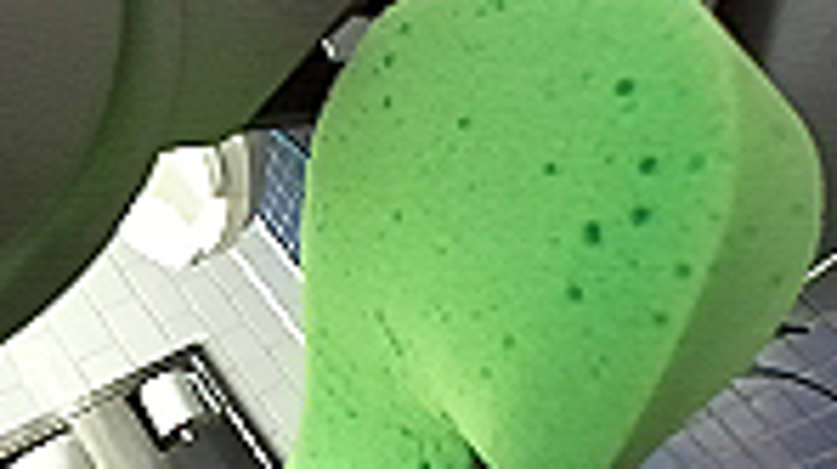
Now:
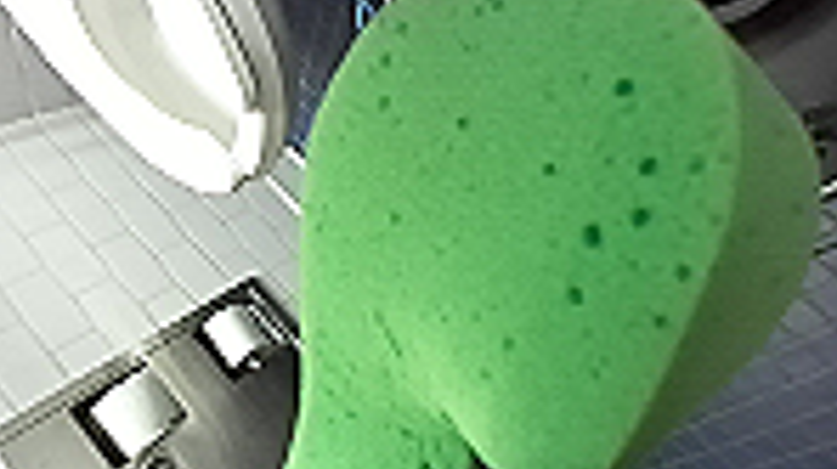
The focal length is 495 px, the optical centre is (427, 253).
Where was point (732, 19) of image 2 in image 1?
hidden
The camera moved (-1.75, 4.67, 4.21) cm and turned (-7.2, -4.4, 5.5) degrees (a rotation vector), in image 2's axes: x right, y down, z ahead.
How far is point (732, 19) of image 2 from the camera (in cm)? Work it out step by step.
Match in image 1: hidden, so can't triangulate
Depth by eye ≈ 32.4 cm
